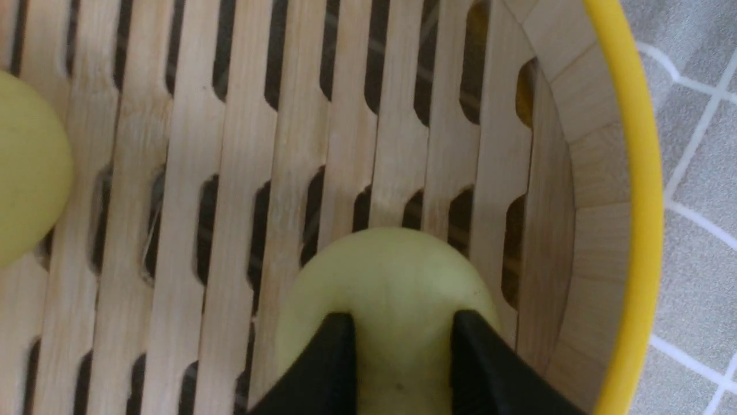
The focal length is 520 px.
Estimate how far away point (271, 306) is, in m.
0.139
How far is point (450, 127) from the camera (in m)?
0.143
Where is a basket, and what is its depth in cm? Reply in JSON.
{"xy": [303, 159], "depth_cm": 14.3}
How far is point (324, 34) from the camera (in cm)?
14.8
